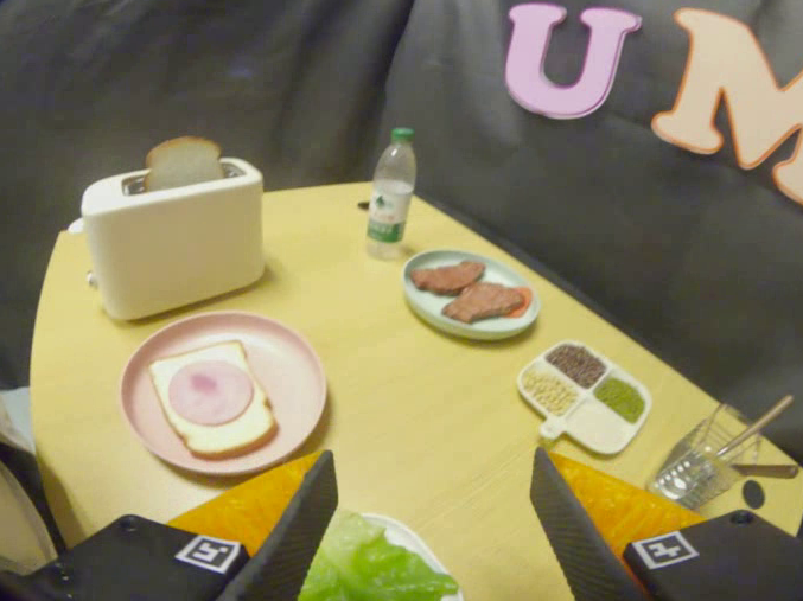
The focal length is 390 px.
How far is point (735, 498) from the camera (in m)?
0.310
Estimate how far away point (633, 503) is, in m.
0.093
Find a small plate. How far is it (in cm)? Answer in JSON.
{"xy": [499, 327], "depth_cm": 51.1}
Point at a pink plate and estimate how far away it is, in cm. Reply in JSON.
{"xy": [284, 359], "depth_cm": 37.4}
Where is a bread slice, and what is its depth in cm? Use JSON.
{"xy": [236, 436], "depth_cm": 27.5}
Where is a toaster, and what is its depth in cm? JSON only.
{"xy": [173, 238], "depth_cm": 33.8}
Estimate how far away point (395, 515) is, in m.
0.281
